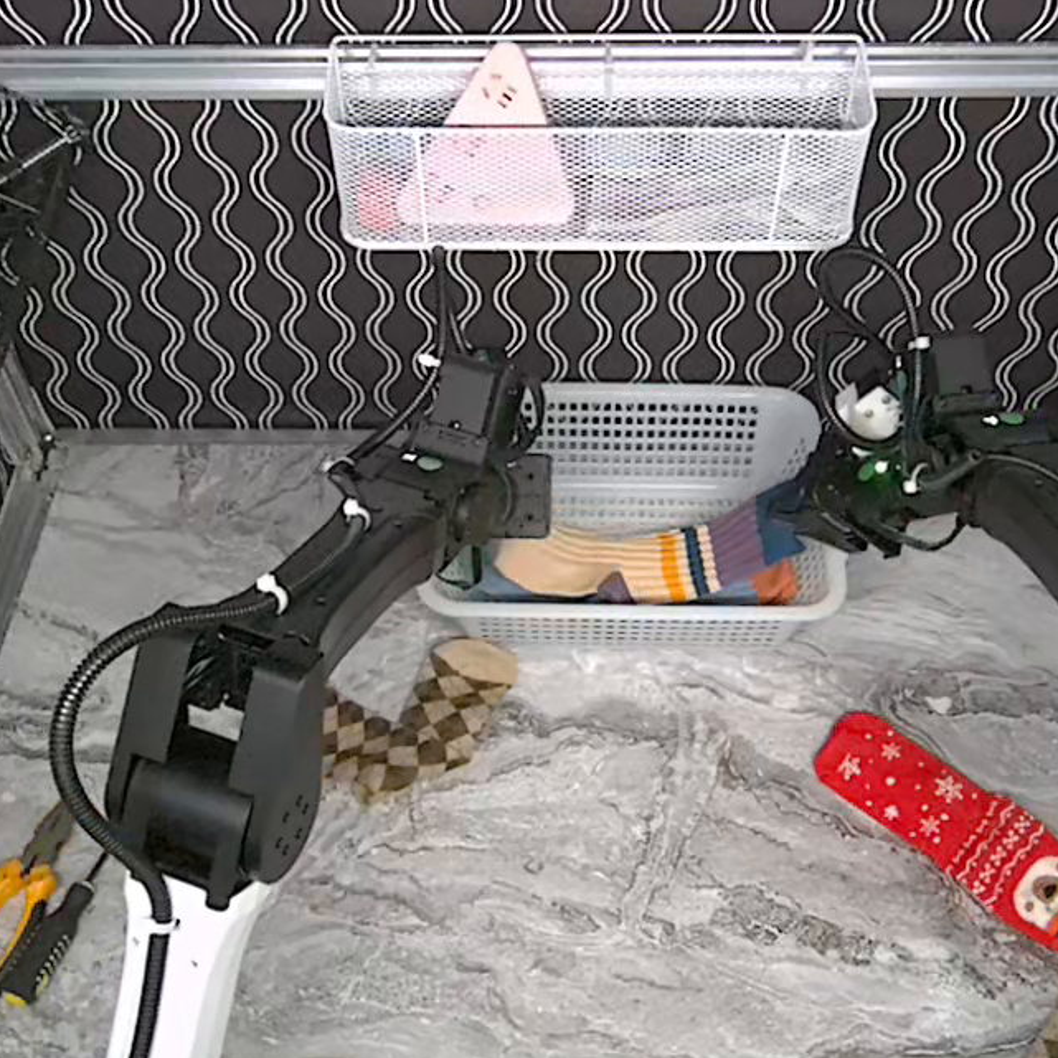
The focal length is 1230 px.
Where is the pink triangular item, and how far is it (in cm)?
(497, 160), 87.8 cm
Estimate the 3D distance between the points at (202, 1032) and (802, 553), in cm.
59.5
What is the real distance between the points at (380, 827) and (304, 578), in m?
0.37
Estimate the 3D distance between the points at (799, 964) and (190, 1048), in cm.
45.4
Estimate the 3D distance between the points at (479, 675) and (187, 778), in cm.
46.0
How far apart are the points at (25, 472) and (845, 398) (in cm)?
82.2
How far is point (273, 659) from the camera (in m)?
0.60
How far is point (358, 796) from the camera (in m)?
0.97
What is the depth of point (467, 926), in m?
0.92
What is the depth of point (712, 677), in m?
1.06
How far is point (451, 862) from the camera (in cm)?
94.8
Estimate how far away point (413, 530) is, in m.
0.73
